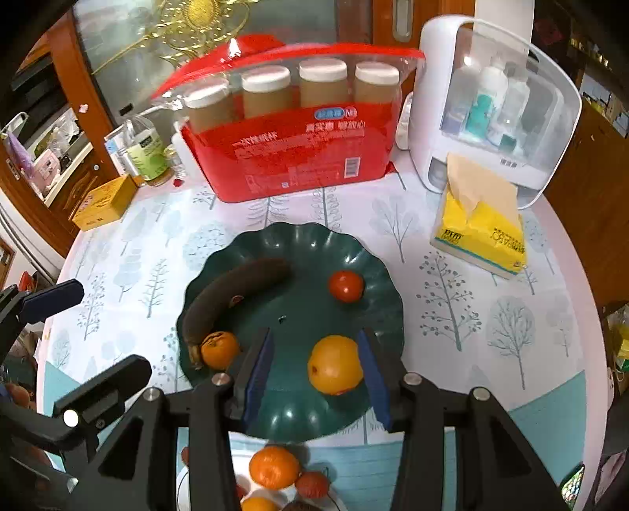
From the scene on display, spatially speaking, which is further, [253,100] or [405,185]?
[405,185]

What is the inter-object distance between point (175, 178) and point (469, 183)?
0.522 meters

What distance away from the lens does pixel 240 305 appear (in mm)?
259

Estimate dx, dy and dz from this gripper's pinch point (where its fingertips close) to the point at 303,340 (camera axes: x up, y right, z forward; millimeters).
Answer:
(-35, -13, 107)

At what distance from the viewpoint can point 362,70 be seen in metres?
0.203

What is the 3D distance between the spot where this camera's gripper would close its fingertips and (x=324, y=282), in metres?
0.140

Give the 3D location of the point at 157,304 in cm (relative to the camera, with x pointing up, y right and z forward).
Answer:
(-4.5, -21.4, 27.3)

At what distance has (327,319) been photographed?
24.6 cm

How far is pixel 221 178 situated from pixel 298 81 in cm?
16.5

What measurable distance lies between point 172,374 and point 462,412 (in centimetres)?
28.4

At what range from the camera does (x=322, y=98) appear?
0.723 feet

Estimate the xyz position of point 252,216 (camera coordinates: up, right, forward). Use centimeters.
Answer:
(7.9, -9.2, 33.6)

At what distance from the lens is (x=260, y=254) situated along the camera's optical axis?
0.284 meters

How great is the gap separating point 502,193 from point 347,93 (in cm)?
23.6

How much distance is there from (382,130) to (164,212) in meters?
0.381

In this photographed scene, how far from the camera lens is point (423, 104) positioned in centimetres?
24.9

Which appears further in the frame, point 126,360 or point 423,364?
point 423,364

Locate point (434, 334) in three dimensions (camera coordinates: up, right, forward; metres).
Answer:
(-0.070, 0.131, 0.234)

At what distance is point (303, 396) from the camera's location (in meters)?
0.209

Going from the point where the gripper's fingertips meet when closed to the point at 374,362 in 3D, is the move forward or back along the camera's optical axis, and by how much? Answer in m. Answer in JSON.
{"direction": "back", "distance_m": 0.040}

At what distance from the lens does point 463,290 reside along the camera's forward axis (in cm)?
25.6

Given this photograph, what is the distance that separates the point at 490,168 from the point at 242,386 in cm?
35.9

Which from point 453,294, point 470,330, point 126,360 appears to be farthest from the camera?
point 453,294

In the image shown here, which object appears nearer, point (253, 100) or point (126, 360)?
point (126, 360)

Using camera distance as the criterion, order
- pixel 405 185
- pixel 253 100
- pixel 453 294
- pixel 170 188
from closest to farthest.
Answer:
pixel 253 100 → pixel 453 294 → pixel 405 185 → pixel 170 188

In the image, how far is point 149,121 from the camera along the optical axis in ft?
1.018

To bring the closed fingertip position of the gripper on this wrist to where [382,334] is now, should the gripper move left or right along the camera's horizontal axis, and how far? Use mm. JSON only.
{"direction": "right", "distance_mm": 65}
